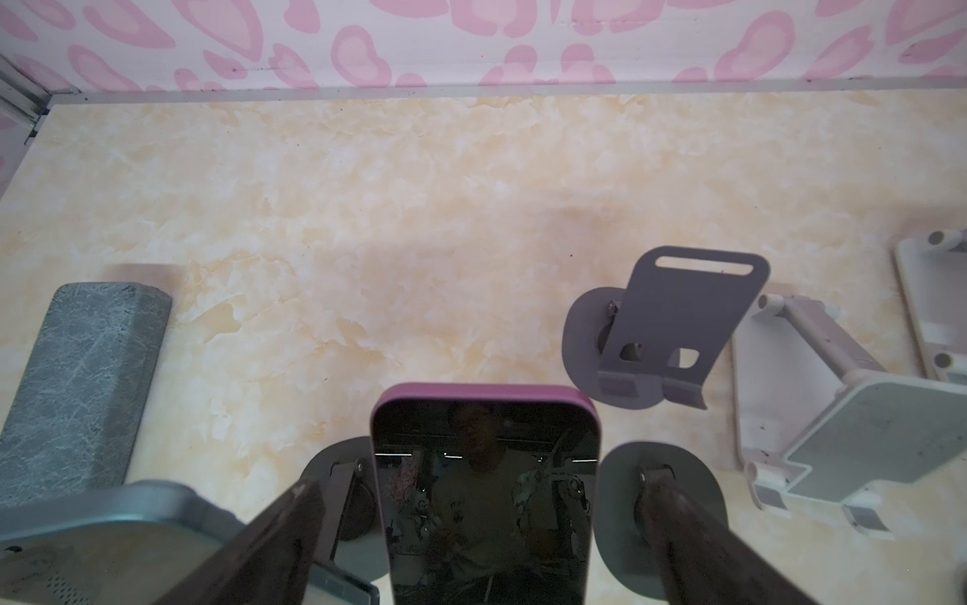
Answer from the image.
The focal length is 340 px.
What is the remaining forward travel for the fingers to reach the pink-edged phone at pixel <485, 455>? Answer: Still 0.5 in.
